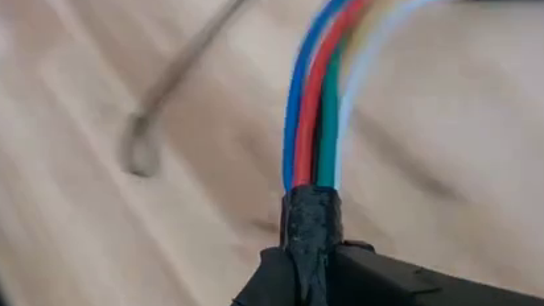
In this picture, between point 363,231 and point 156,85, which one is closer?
point 363,231

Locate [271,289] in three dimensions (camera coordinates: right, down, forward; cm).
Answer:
(0.0, 2.5, 7.7)

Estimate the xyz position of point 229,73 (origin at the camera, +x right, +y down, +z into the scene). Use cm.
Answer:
(-2.7, -5.0, 27.3)

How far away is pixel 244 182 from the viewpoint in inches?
10.41

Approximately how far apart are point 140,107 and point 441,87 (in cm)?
19.0

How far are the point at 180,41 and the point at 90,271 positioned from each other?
17.2 cm

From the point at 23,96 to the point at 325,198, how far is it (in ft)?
1.01

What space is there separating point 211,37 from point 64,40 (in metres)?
0.12

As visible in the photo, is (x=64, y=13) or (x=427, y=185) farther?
(x=64, y=13)

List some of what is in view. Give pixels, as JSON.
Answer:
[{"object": "cables", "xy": [310, 231]}]

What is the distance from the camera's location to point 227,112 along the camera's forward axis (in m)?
0.27

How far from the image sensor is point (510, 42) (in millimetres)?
222

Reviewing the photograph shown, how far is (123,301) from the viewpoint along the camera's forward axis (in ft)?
0.94

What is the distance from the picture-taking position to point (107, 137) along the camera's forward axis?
301mm

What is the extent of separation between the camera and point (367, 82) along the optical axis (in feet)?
0.80

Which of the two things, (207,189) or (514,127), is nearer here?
(514,127)

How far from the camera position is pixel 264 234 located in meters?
0.26

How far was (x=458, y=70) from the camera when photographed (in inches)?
9.01
